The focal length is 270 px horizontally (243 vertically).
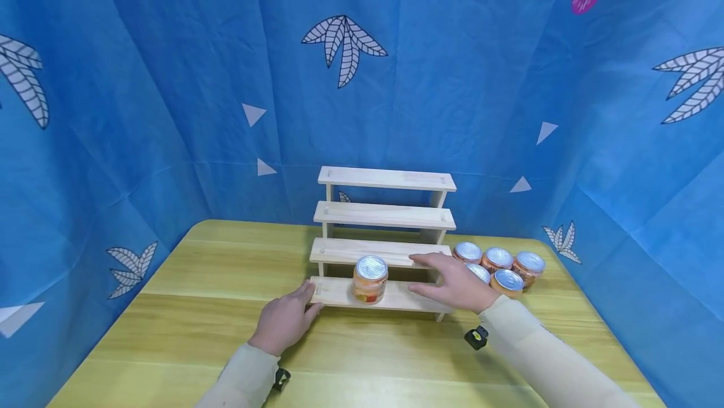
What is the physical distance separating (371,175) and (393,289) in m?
0.28

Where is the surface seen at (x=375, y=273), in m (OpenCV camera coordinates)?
(0.029, 0.139, 0.495)

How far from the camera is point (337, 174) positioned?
606 mm

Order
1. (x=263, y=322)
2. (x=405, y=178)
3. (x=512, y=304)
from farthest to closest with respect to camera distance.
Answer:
(x=405, y=178)
(x=263, y=322)
(x=512, y=304)

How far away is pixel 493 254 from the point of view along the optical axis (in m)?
0.61

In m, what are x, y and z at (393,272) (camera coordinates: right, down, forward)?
(0.111, 0.249, 0.901)

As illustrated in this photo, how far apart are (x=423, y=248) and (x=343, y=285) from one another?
188 mm

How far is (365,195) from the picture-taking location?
2.348ft

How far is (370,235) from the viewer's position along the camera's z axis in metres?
0.76

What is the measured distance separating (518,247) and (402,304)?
0.39m

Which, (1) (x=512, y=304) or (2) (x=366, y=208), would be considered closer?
(1) (x=512, y=304)

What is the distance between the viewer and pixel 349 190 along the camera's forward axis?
71.4 cm

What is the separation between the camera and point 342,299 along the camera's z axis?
1.787ft

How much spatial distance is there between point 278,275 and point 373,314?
9.60 inches

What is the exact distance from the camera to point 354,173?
61.0 centimetres

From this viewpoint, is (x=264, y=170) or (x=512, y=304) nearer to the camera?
(x=512, y=304)

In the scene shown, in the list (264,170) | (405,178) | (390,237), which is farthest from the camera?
(390,237)

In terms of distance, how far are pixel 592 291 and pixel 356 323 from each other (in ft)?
1.78

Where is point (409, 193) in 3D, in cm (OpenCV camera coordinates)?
(12.8, -3.0, 70.8)

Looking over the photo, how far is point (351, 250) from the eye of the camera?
0.57 m

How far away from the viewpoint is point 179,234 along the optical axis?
2.348ft

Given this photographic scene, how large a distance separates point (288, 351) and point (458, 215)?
0.54 m

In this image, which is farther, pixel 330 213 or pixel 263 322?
pixel 330 213
